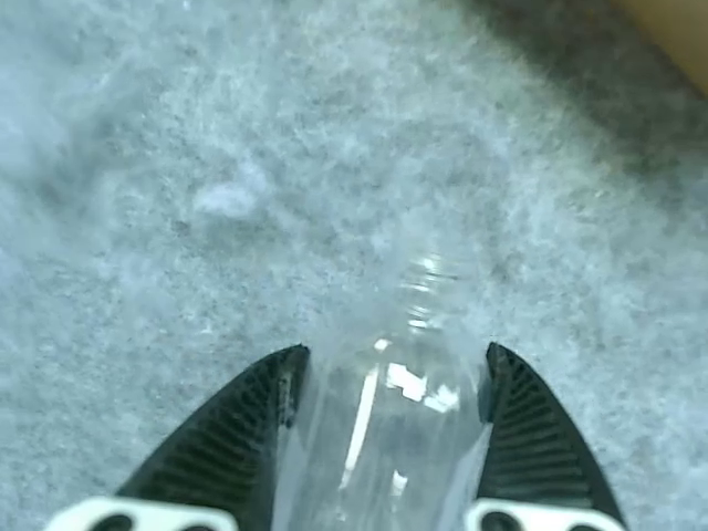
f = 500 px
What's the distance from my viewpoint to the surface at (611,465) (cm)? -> That's 14.4cm.
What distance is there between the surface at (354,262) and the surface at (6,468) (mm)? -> They're about 121mm apart.
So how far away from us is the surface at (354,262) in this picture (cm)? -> I'd say 12.5cm.
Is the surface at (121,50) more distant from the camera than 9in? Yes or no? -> no
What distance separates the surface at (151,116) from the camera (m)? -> Somewhere near 0.115m.
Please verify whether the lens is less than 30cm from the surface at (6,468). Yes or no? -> yes
